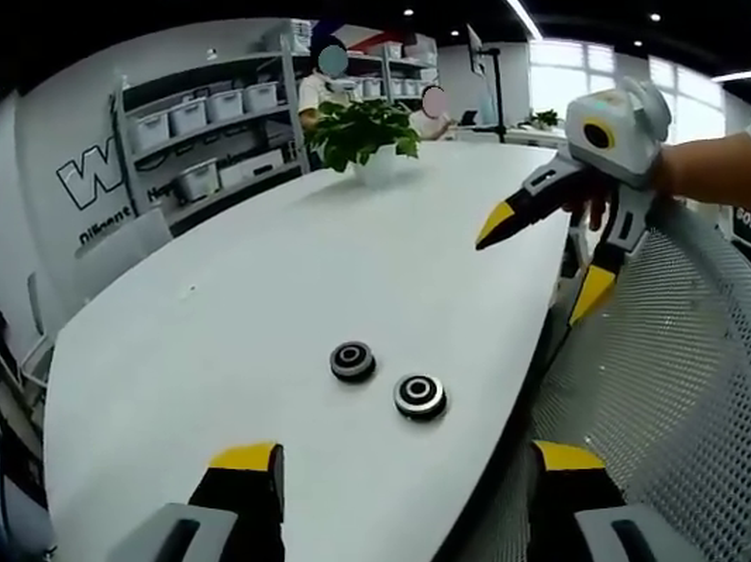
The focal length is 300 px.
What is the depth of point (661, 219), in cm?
19.6
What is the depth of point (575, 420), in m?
0.209
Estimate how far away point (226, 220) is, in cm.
84.8
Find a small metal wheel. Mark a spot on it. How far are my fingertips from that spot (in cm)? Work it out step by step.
Where the fingertips would meet: at (427, 449), depth ~ 11.6 cm
Small metal wheel: at (420, 397), depth ~ 23.5 cm
Forward = object depth - fingertip depth = 23.5 - 11.6 = 11.9 cm
Right of the fingertips ~ -0.2 cm
Down from the fingertips ~ 1.2 cm
Total distance = sqrt(forward**2 + right**2 + down**2) = sqrt(11.9**2 + (-0.2)**2 + 1.2**2) = 12.0 cm
